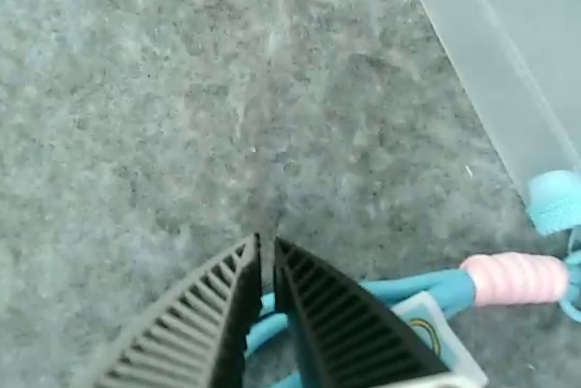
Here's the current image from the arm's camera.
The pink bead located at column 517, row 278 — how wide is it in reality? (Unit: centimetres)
1.5cm
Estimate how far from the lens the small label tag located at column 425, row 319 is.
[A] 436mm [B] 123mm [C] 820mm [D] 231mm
B
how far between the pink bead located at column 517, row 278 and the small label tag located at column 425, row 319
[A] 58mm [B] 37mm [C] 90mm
B
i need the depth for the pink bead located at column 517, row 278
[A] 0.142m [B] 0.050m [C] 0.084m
A
